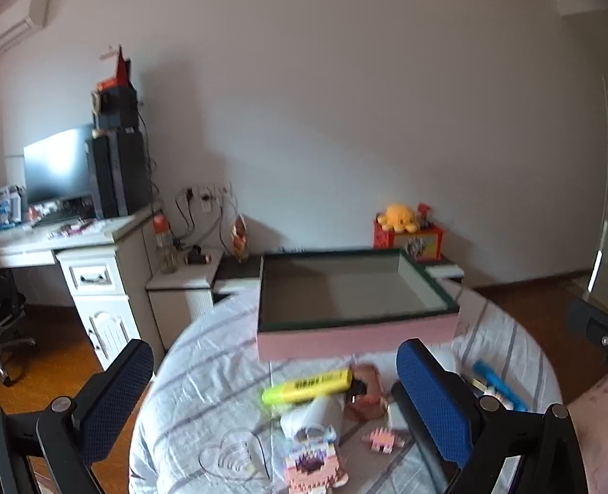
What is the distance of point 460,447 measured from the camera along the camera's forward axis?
0.200ft

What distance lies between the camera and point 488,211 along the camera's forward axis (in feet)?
5.326

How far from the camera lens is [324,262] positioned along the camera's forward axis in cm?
57.5

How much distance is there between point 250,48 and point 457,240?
1.590m

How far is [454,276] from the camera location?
1291 mm

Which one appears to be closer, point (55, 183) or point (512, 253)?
point (55, 183)

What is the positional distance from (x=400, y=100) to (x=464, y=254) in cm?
101.9

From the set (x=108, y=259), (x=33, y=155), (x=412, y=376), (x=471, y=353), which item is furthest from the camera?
(x=33, y=155)

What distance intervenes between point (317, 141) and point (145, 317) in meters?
1.149

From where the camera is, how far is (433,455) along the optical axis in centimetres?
19.6

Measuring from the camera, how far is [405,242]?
1383 millimetres

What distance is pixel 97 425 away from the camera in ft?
0.192

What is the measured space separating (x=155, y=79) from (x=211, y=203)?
28.83 inches

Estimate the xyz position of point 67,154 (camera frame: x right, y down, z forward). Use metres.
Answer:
(-1.179, -0.492, 1.078)

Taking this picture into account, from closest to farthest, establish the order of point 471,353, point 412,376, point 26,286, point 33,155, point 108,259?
point 412,376, point 471,353, point 108,259, point 33,155, point 26,286

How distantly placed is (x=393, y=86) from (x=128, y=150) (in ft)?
4.356

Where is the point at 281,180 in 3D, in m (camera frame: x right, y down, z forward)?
(-0.108, -0.333, 1.433)

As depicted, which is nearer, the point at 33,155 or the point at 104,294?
the point at 104,294

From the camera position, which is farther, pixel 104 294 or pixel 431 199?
pixel 431 199

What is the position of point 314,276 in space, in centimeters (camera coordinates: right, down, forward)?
(2.2, 5.8, 57.7)

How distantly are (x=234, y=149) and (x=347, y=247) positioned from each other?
782 mm

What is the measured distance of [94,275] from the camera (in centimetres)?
90.8

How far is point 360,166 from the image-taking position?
145.5cm
